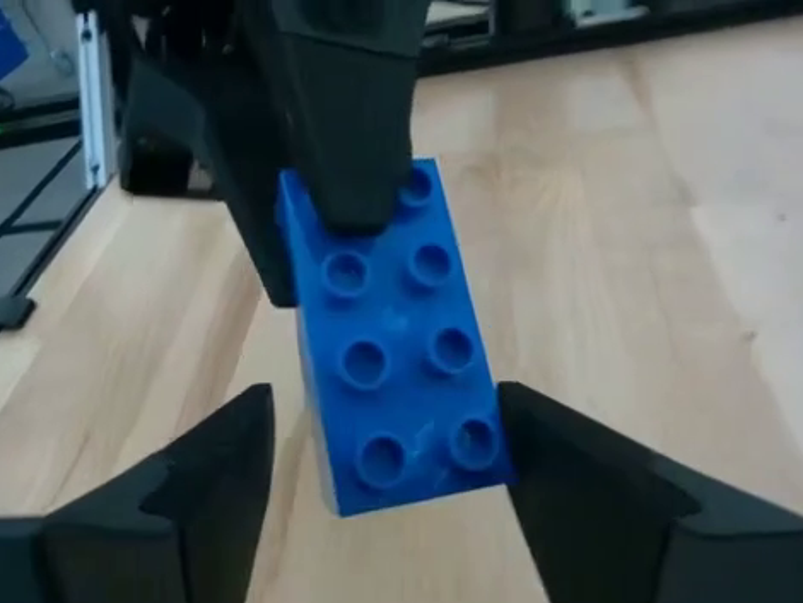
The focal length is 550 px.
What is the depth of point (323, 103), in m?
0.099
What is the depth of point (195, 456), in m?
0.073
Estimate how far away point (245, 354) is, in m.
0.293
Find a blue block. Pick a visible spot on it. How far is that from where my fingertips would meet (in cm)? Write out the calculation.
Where the fingertips would meet: at (381, 405), depth ≈ 10.9 cm
Blue block: at (395, 361), depth ≈ 9.6 cm
Ahead = object depth − fingertip depth = 9.6 − 10.9 = -1.3 cm
Right of the fingertips ≈ 0.1 cm
Down from the fingertips ≈ -1.0 cm
Straight-line distance = √(ahead² + right² + down²) = √((-1.3)² + 0.1² + (-1.0)²) = 1.6 cm
